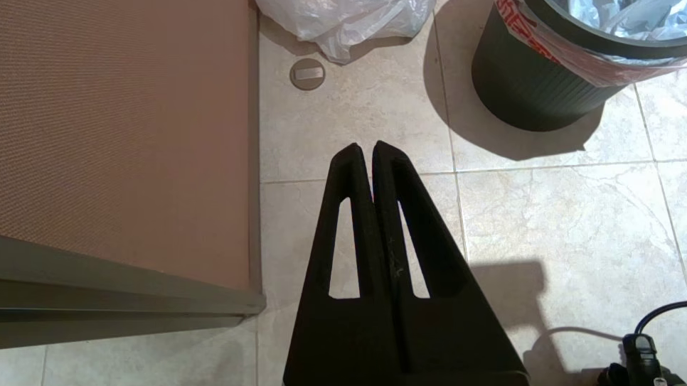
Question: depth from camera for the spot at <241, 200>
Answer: The scene depth at the spot at <241, 200> is 59.1 cm.

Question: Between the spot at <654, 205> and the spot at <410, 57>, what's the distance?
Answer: Going straight from the spot at <654, 205> to the spot at <410, 57> covers 42.7 cm.

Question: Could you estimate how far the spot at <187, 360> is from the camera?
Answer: Measured from the camera, the spot at <187, 360> is 64.2 cm away.

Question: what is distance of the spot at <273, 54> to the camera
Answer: The camera is separated from the spot at <273, 54> by 75.7 cm.

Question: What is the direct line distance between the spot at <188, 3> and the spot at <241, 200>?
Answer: From the spot at <188, 3> to the spot at <241, 200> it is 25.1 cm.

